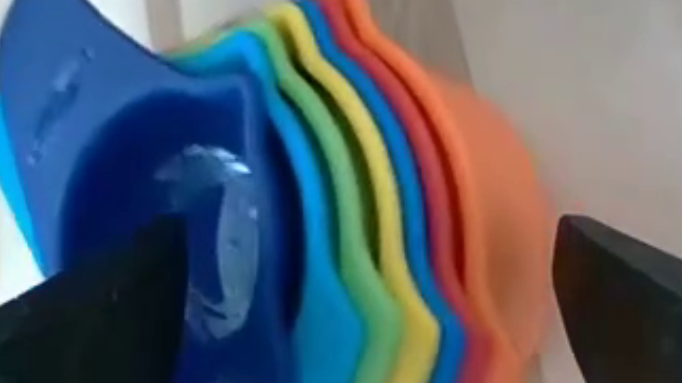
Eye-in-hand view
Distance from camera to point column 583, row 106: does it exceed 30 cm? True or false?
False.

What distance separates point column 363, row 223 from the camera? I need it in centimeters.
It's roughly 9.9 cm from the lens.

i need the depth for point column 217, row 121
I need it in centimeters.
About 10.7 cm.

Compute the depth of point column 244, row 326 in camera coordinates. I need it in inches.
Roughly 4.0 in.

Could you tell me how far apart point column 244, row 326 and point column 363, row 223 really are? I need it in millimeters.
It comes to 23 mm.

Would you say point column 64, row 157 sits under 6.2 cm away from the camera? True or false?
False.

